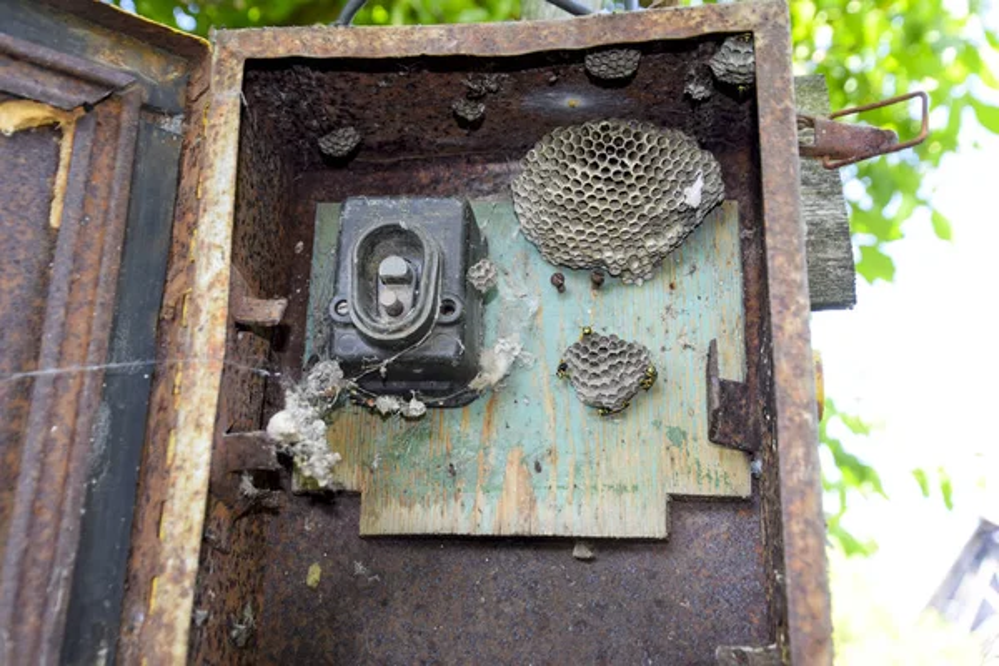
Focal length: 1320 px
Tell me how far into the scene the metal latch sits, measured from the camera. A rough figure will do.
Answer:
Approximately 61 cm.
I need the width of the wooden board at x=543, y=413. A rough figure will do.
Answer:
Approximately 20 cm.
